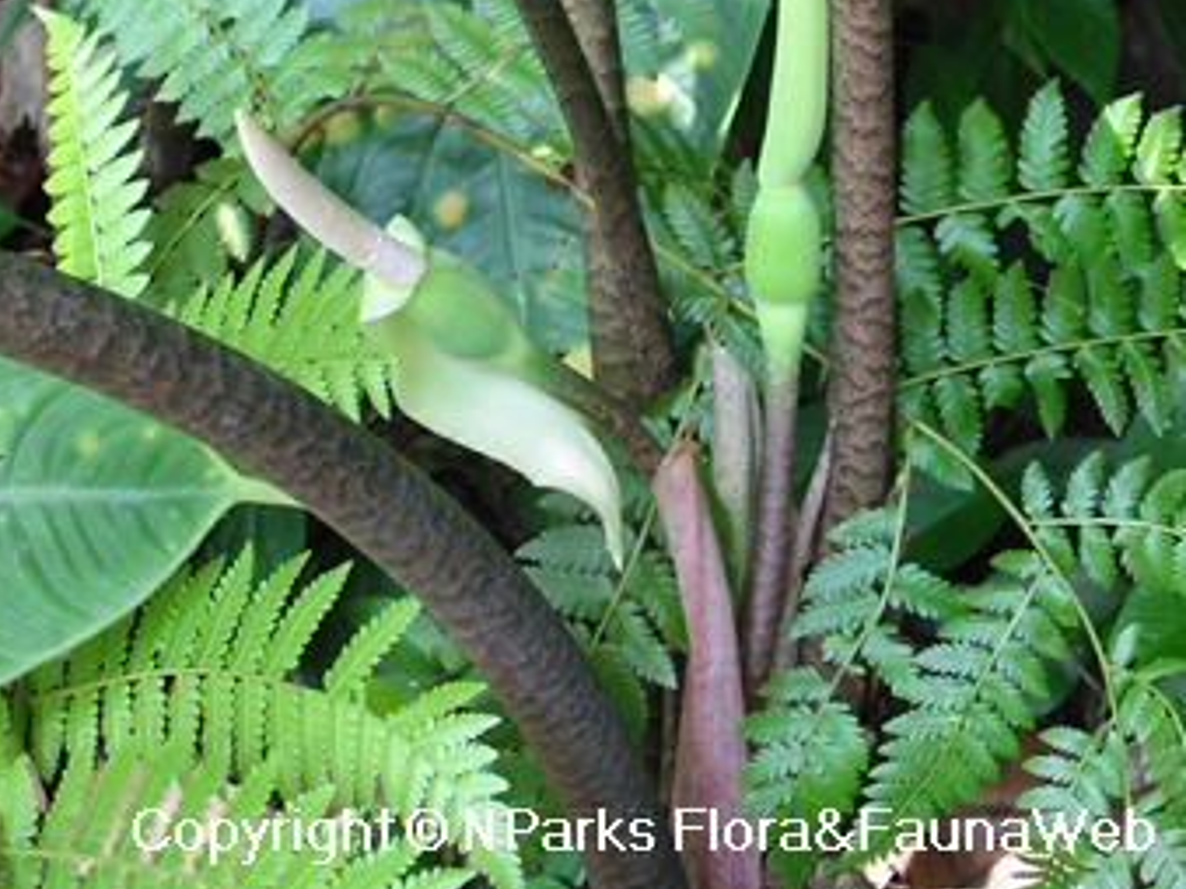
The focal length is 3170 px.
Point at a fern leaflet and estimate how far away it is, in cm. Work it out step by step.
Location: (92, 166)
Edge pixels: (68, 19), (113, 288)
Apparent size = √((113 - 68)² + (288 - 19)²) = 273 px
Actual size ≈ 8.2 cm
Distance from the camera = focal length × actual size / apparent size = 3170 × 8.2 / 273 = 95.2 cm
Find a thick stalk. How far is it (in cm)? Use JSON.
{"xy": [568, 71], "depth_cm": 86.1}
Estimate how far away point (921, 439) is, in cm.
93.9
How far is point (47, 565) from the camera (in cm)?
91.5
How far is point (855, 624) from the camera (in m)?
0.914
